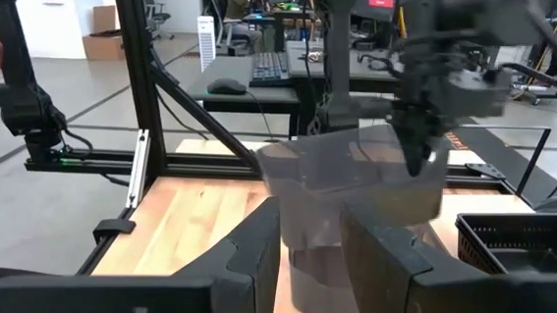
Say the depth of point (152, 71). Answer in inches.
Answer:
22.7 in
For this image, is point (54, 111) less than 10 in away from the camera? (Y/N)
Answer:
N
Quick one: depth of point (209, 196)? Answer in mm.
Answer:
620 mm
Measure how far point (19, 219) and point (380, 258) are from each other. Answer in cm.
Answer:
225.4 cm
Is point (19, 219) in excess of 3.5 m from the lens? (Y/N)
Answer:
N
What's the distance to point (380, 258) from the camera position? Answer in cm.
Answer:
7.4 cm
